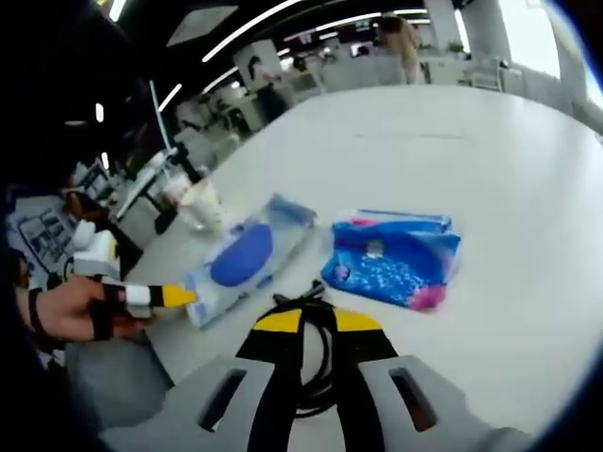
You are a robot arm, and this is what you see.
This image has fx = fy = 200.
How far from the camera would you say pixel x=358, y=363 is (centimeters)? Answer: 5.7 centimeters
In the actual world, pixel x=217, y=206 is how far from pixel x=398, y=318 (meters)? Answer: 0.318 meters
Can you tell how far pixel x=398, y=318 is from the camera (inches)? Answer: 6.0 inches
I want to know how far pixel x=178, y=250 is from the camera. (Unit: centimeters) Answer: 35.9 centimeters
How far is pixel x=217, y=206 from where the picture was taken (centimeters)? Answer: 32.5 centimeters
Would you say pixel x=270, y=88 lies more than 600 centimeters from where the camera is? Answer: no
